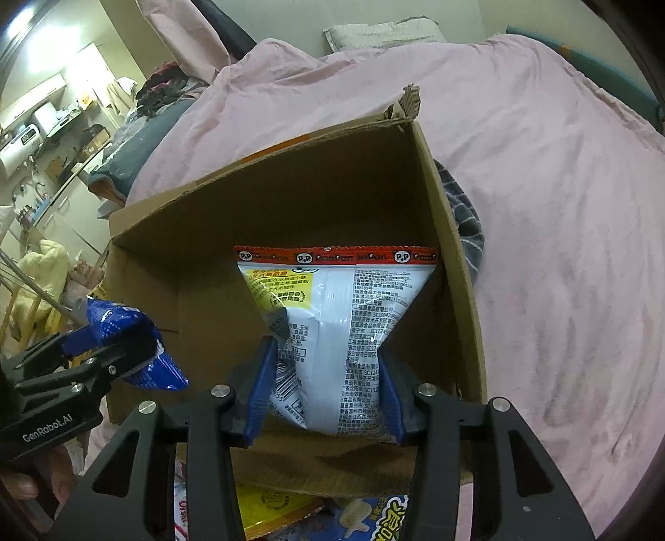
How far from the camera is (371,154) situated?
140 millimetres

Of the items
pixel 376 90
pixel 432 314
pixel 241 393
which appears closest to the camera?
pixel 241 393

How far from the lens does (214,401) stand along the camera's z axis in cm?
6.9

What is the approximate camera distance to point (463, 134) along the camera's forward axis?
311mm

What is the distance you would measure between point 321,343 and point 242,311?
15.8 cm

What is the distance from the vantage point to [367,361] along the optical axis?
0.314ft

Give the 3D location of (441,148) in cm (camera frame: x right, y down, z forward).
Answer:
(17.6, -18.8, 31.4)

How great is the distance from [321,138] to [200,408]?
0.454 feet

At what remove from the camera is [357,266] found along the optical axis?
0.11 meters

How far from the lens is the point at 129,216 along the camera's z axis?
0.712 feet

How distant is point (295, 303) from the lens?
105mm

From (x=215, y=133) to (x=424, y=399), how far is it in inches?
25.48

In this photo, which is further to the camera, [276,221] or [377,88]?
[377,88]

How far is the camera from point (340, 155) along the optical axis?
0.14m

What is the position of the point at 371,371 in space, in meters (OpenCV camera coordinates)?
(0.019, 0.037, 0.095)

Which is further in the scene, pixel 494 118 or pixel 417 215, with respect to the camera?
pixel 494 118

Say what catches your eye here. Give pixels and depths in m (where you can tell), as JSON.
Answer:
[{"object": "grey striped cloth", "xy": [466, 225], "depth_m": 0.197}, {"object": "red top band", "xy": [353, 256]}, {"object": "open cardboard box", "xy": [289, 200], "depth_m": 0.182}]

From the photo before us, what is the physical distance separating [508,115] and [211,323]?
1.850 feet
